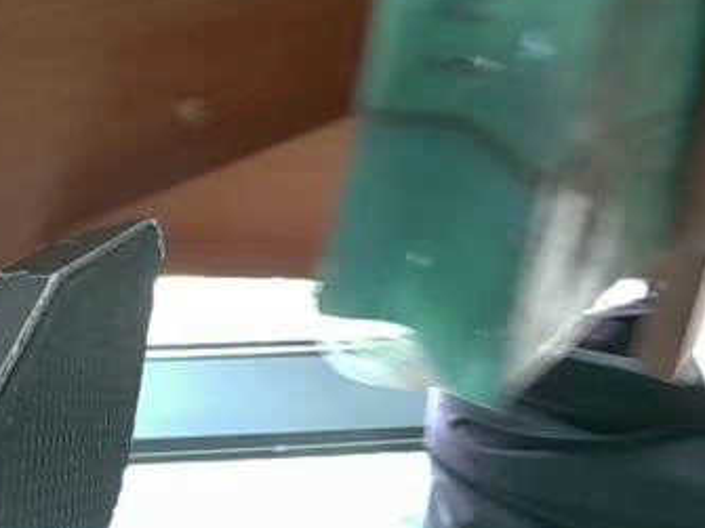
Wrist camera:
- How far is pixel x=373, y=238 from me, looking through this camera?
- 9.3 cm or so.
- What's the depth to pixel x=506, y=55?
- It's about 8.3 cm away.
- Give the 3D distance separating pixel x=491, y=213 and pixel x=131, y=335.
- Approximately 4.2 cm.
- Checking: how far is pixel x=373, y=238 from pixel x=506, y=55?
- Best guess: 2.5 cm.
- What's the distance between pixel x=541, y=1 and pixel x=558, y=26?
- Somewhere around 0.3 cm.
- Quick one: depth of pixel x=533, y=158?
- Pixel x=533, y=158 sits about 8.4 cm away.
